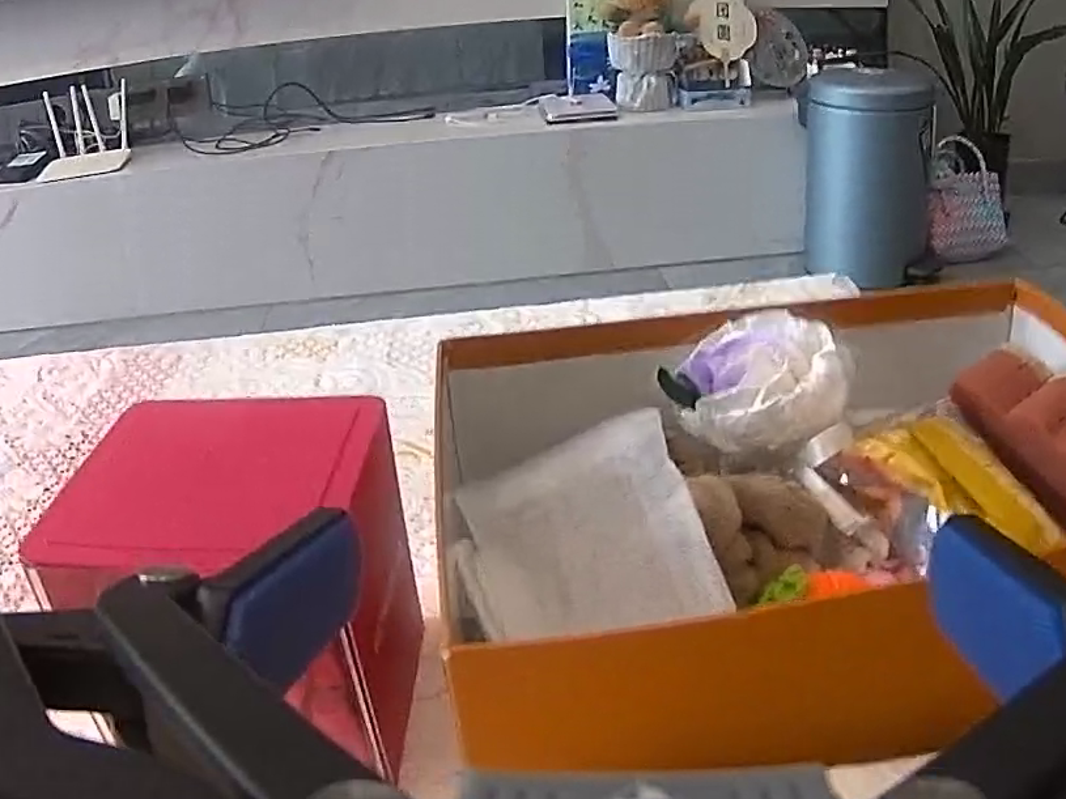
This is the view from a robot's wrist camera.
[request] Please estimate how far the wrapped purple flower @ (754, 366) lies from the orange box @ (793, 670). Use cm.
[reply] 15.5
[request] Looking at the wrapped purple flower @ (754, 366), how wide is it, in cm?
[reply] 7.0
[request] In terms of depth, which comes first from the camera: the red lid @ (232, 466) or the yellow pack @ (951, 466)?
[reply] red lid
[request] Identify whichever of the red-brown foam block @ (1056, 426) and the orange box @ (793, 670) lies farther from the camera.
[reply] red-brown foam block
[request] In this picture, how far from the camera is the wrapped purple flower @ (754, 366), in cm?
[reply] 39.5
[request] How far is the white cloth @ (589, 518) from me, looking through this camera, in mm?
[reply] 357
